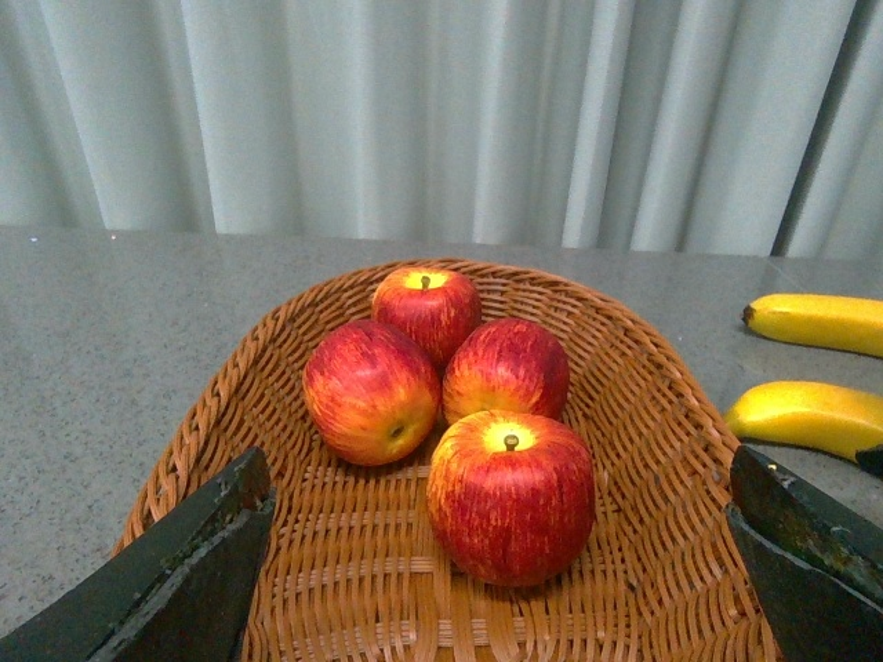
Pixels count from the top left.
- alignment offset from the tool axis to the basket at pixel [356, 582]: left by 4.6cm, then down by 13.9cm
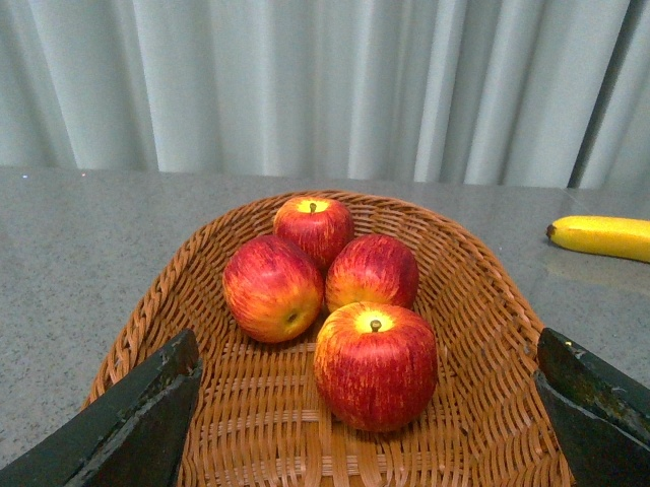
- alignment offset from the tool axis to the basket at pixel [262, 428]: left by 4.6cm, then down by 14.0cm
